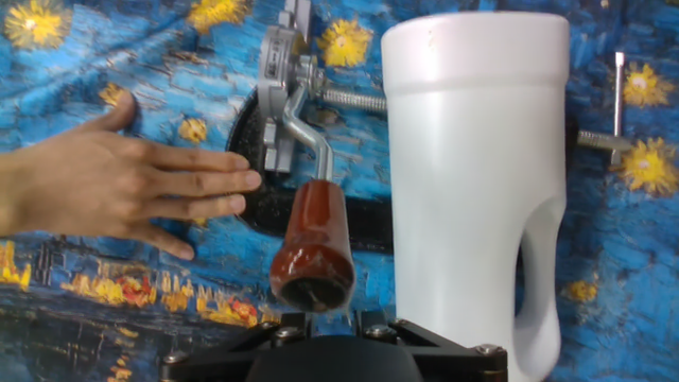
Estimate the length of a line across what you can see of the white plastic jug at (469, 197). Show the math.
Real span ~ 11.8 cm
Edges: (393, 197), (564, 197)
Span in the image = 564 - 393 = 171 px
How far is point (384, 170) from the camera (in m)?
0.43
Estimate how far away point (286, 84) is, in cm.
35.7
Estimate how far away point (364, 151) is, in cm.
42.8
